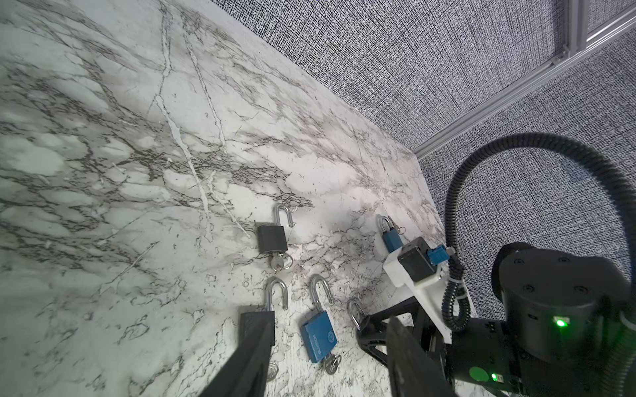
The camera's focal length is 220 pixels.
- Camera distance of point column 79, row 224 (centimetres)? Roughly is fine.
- ~16 cm
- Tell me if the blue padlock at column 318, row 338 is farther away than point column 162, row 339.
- yes
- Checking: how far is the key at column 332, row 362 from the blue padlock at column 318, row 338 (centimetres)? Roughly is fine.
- ~4 cm
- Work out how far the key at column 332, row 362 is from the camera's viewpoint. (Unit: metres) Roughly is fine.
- ~0.25 m
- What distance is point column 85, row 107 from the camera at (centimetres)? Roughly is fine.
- ~19 cm
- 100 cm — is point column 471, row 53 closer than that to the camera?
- yes
